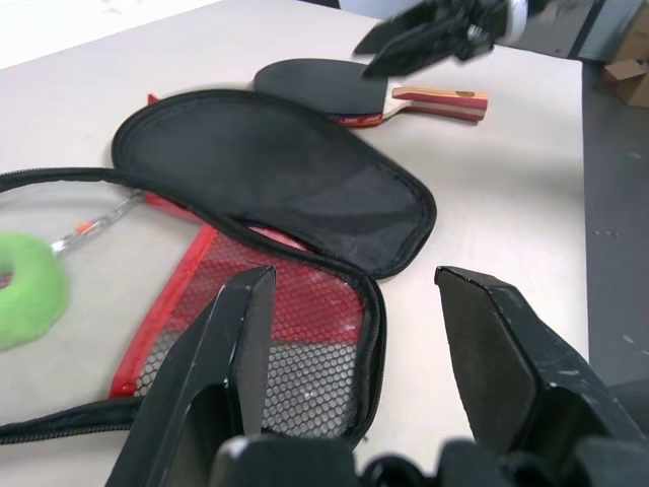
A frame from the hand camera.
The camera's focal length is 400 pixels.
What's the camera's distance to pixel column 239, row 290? Approximately 79 mm
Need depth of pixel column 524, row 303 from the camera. Approximately 76 mm
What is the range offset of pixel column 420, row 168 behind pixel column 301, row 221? Approximately 72 mm
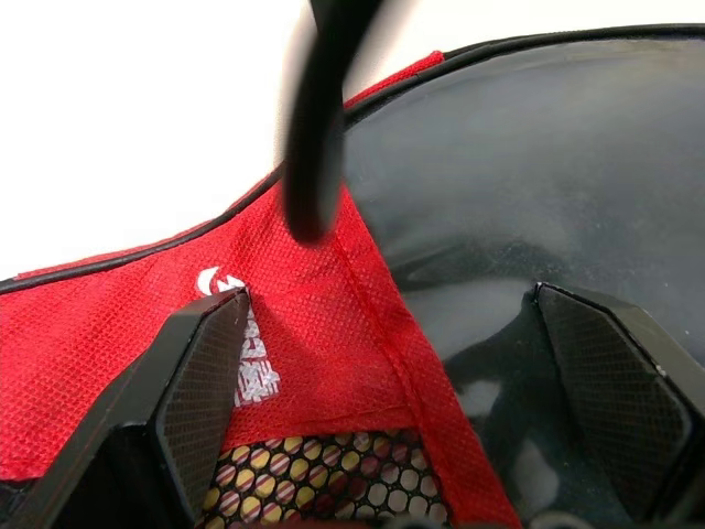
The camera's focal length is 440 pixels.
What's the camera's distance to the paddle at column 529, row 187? Approximately 117 mm
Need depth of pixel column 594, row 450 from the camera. Approximately 79 mm
